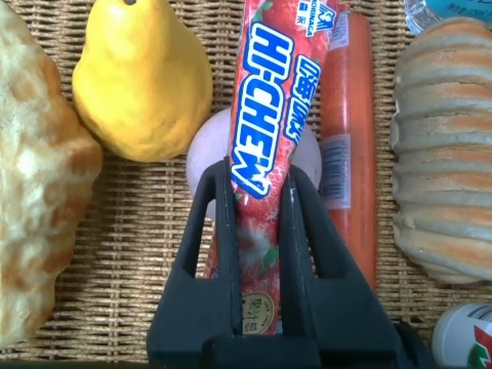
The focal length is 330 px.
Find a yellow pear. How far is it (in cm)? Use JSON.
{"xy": [142, 87], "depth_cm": 13.6}
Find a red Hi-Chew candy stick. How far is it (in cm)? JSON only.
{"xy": [262, 122], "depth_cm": 10.2}
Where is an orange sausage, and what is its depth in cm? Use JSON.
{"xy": [351, 154], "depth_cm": 17.9}
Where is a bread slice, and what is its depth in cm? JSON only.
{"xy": [14, 175], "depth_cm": 12.7}
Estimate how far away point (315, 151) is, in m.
0.160
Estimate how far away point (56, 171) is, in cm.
13.2
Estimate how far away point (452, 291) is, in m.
0.198
